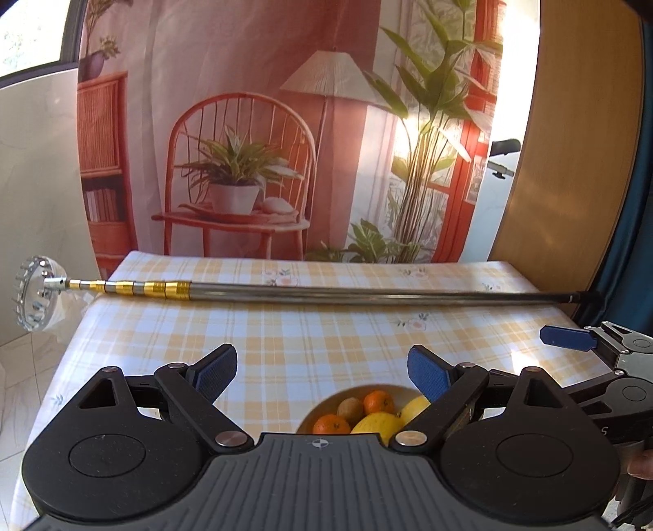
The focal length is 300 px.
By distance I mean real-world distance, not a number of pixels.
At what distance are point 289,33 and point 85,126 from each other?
636mm

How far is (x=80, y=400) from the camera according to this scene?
63mm

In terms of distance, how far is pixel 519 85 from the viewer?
70.0 centimetres

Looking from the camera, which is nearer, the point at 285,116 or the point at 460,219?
the point at 285,116

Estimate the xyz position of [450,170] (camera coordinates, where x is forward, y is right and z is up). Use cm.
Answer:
(78.3, 37.1, 30.3)

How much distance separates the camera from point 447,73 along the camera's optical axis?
2.083 ft

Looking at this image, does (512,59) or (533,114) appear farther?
(512,59)

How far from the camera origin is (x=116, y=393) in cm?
6.9

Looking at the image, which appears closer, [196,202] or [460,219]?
[196,202]

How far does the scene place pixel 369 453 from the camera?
56mm

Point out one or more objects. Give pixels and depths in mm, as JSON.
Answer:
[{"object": "long telescopic metal pole", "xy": [367, 292], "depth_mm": 476}, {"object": "wooden panel", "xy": [571, 163], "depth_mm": 519}, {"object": "brown kiwi", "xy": [350, 407], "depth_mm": 289}, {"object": "table", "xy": [327, 323], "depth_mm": 442}, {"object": "cream bowl", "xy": [310, 417], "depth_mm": 273}]

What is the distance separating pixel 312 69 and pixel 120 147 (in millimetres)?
568

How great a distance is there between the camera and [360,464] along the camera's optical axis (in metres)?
0.053

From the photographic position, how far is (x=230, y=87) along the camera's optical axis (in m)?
0.635

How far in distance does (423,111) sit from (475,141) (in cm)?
18.6

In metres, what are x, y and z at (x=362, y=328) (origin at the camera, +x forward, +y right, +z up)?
(0.439, 0.060, -0.077)

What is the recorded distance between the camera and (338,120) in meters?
0.707

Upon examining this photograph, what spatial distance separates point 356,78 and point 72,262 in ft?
3.934
